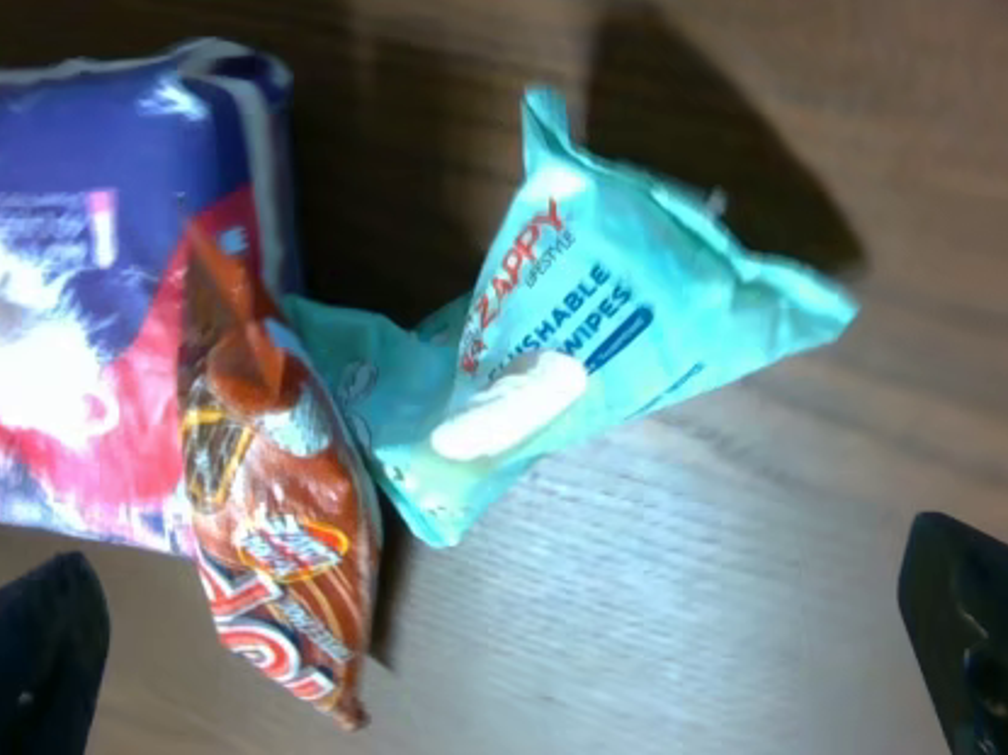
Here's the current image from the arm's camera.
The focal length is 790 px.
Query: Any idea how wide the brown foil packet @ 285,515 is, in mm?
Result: 41 mm.
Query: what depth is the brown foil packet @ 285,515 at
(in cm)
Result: 18.2 cm.
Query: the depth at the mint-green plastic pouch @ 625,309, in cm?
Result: 15.8 cm.
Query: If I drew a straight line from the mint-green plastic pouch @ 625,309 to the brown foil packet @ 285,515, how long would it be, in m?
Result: 0.091 m.
